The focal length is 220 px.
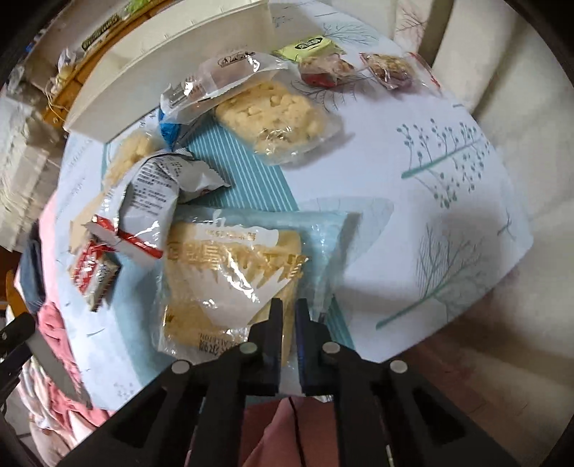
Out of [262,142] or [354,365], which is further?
[262,142]

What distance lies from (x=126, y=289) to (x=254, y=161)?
22.2 cm

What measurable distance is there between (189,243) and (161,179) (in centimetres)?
6.2

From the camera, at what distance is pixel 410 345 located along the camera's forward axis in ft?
0.56

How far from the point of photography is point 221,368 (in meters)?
0.07

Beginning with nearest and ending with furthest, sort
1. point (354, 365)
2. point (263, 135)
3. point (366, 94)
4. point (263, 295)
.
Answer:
point (354, 365), point (263, 295), point (263, 135), point (366, 94)

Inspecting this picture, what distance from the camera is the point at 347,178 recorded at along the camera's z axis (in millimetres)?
200

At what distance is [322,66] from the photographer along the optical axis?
0.609ft

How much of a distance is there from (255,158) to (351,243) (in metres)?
0.13

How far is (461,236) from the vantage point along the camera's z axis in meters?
0.17

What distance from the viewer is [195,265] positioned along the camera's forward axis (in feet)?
0.57

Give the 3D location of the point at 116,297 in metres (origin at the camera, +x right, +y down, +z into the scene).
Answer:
(-0.231, 0.066, 0.225)

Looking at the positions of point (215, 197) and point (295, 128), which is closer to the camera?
point (295, 128)

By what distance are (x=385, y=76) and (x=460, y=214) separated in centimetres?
17.6

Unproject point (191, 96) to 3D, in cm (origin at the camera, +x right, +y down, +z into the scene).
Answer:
(-9.7, -15.1, 16.7)

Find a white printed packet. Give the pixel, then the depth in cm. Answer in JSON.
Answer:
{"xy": [154, 201], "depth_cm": 16.0}

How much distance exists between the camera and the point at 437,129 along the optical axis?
0.19 meters

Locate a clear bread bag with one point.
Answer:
(233, 280)

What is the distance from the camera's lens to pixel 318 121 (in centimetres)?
18.5
